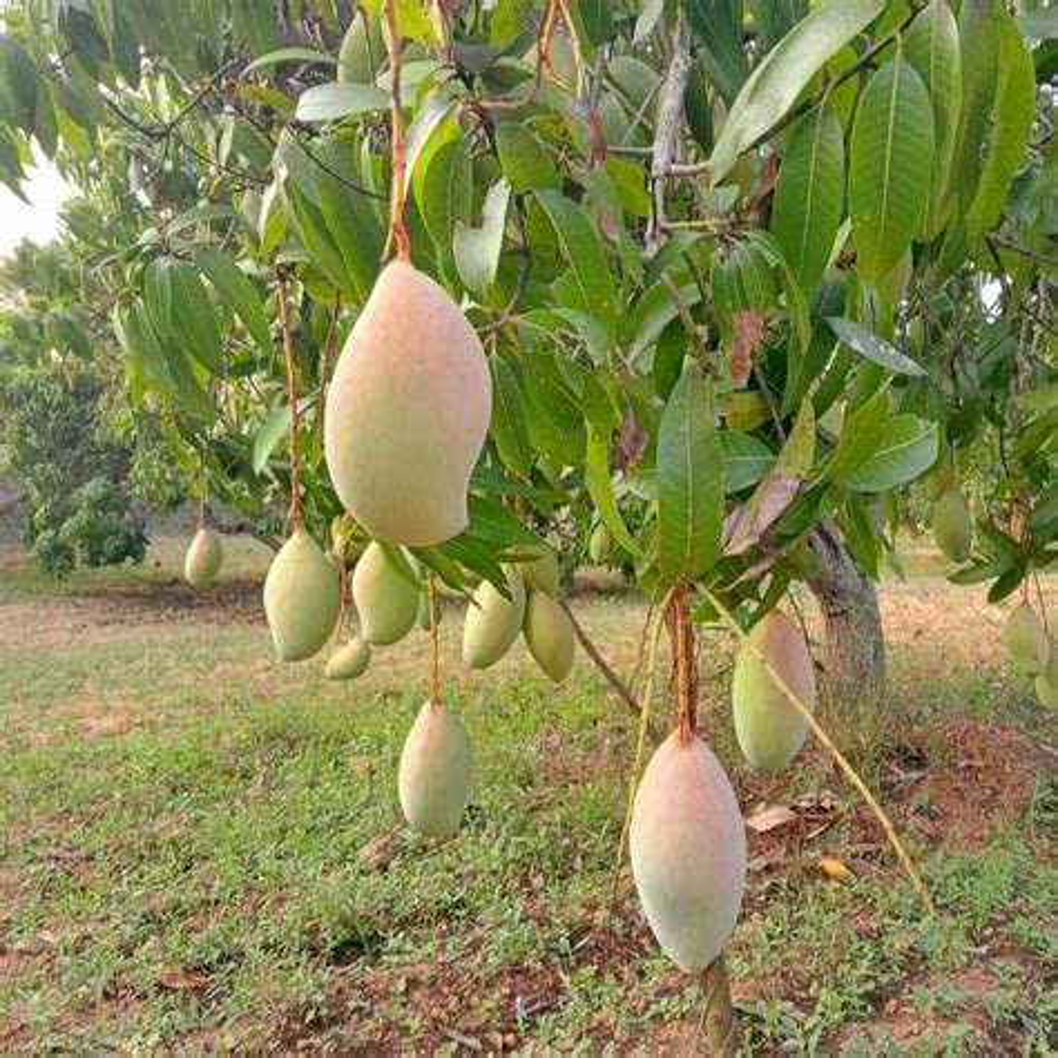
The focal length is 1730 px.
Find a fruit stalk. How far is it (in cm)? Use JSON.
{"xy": [829, 748], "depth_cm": 95.8}
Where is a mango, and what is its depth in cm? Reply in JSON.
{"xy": [407, 411], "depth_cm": 89.1}
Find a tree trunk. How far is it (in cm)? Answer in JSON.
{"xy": [847, 621], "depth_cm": 450.5}
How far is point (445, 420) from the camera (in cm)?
89.7
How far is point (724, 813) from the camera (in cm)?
111.0
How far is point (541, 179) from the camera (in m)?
1.11
